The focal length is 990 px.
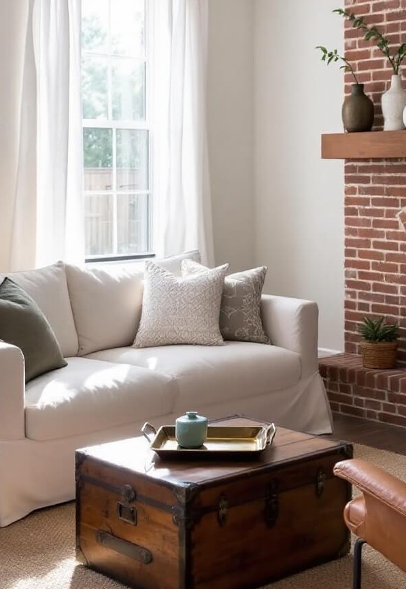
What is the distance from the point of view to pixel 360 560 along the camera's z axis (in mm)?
2680

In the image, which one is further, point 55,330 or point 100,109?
point 100,109

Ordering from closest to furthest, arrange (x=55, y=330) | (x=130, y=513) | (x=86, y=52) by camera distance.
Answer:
(x=130, y=513) < (x=55, y=330) < (x=86, y=52)

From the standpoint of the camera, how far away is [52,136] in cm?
539

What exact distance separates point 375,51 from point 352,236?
1052 mm

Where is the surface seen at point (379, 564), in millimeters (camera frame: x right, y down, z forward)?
(602, 921, 3378)

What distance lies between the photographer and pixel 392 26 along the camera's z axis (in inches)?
209

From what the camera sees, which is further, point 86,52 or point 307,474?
point 86,52

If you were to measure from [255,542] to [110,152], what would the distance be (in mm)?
3354

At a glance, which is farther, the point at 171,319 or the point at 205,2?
the point at 205,2

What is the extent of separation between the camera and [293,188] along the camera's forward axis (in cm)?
646

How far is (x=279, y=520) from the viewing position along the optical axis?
3220mm

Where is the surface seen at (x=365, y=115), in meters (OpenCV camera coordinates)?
(0.89, -0.99, 5.36)

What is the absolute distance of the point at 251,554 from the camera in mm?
3148

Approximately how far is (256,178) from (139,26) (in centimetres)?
134

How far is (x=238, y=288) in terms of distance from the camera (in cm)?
497

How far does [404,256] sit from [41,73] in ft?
7.31

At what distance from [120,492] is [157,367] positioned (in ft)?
4.23

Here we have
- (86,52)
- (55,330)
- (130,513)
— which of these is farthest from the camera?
(86,52)

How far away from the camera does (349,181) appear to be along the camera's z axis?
18.5 feet

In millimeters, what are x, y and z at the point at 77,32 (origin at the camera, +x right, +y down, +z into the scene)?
(-700, -1456, 5448)

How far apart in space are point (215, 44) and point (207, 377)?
2824 mm

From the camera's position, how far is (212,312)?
4864 millimetres
